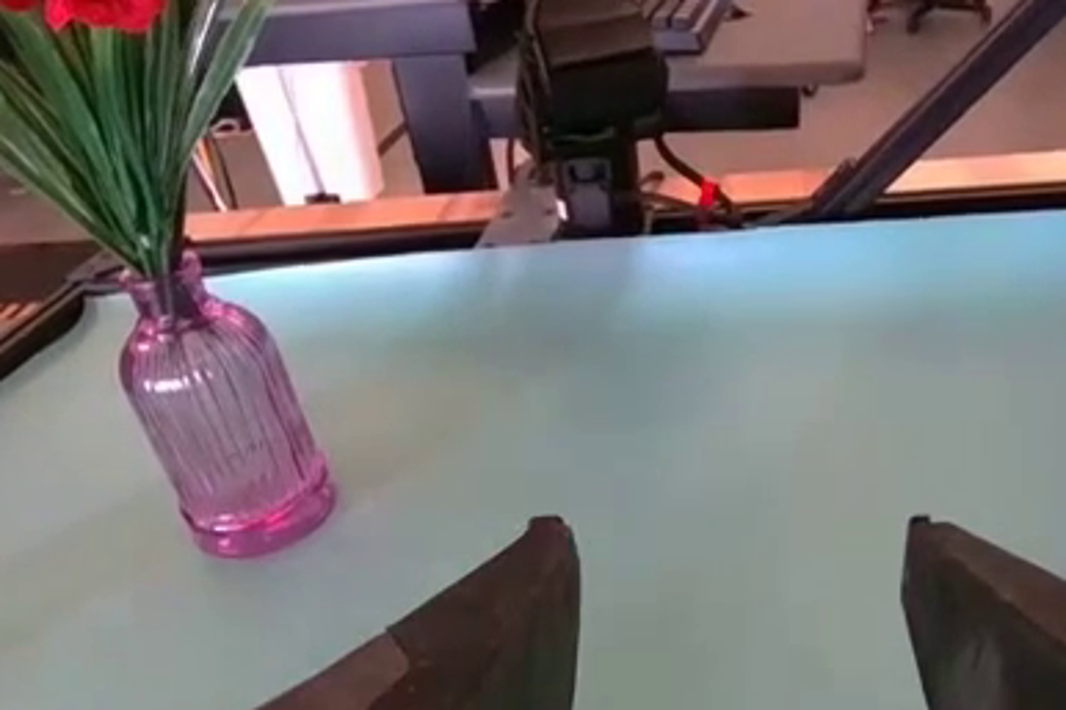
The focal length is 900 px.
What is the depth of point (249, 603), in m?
0.372
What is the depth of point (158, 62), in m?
0.299
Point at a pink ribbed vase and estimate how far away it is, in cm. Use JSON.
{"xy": [227, 415], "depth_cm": 37.2}
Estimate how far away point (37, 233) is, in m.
3.444
